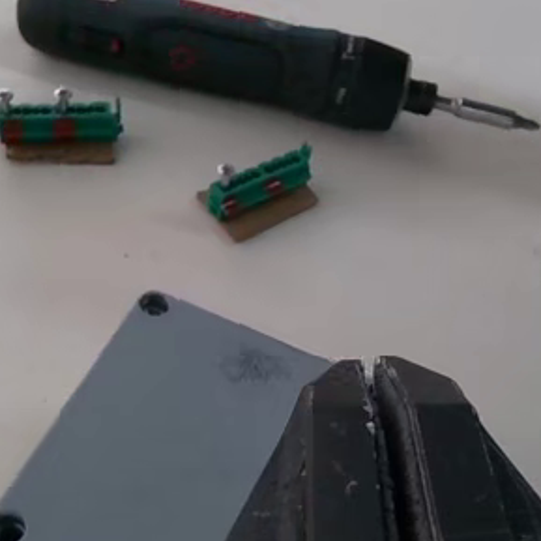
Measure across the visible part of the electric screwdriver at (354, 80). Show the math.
True size ≈ 23.9 cm
Edges: (17, 0), (538, 125)
Apparent size = √((538 - 17)² + (125 - 0)²) = 536 px
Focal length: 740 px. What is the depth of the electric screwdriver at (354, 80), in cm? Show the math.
Distance from the camera = focal length × true size / apparent size = 740 × 23.9 / 536 = 33.0 cm
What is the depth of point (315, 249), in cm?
29.0
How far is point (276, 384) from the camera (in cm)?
18.2
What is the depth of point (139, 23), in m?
0.306
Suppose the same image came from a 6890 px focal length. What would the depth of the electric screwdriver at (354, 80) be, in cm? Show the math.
Distance from the camera = focal length × true size / apparent size = 6890 × 23.9 / 536 = 307.2 cm
